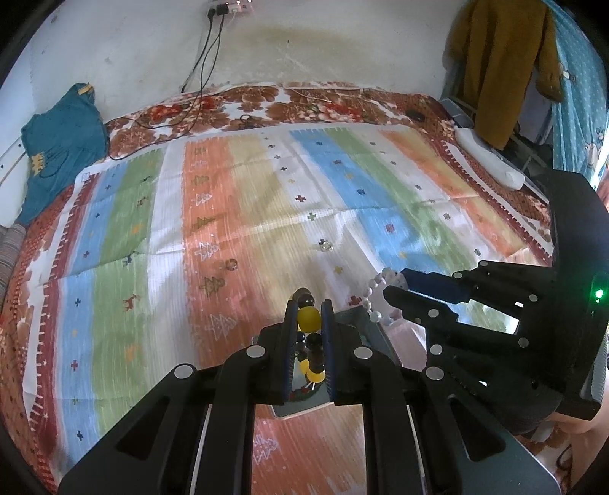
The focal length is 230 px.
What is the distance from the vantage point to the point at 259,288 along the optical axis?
329 millimetres

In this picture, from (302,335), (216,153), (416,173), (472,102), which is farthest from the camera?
(472,102)

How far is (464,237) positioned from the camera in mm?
451

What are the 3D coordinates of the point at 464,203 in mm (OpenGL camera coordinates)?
(440, 133, -543)

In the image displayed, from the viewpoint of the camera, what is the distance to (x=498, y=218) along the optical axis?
1.752 feet

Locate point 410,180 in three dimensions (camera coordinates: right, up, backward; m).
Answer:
(0.274, 0.190, -0.566)

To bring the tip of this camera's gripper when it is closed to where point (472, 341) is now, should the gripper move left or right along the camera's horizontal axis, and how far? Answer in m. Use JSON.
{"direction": "right", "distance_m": 0.088}

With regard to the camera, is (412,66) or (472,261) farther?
(412,66)

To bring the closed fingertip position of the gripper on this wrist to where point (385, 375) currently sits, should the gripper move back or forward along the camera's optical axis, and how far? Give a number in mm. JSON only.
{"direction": "back", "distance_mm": 67}

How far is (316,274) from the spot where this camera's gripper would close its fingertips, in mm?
224

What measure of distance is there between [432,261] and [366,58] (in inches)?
38.74

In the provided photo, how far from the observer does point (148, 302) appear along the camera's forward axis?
280mm

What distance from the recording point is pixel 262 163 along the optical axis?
1.714ft

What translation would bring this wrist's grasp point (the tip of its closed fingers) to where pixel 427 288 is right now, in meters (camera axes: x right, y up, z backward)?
(0.089, 0.007, -0.027)

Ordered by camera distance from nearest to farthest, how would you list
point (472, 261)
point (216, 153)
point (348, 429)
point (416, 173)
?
point (348, 429)
point (472, 261)
point (216, 153)
point (416, 173)

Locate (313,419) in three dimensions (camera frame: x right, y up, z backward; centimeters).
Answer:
(0.6, -19.4, -22.0)

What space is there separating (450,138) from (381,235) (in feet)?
2.76

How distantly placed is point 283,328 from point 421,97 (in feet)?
4.17

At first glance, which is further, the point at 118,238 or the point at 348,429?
the point at 118,238

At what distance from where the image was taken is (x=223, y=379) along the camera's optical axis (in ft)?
0.20

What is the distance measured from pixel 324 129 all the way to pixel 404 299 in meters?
0.70

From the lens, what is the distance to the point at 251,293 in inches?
12.68

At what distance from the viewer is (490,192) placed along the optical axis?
24.87 inches

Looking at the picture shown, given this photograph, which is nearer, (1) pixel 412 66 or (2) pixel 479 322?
(2) pixel 479 322

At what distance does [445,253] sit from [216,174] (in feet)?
1.71

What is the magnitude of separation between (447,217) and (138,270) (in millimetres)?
647

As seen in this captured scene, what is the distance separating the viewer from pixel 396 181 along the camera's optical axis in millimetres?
548
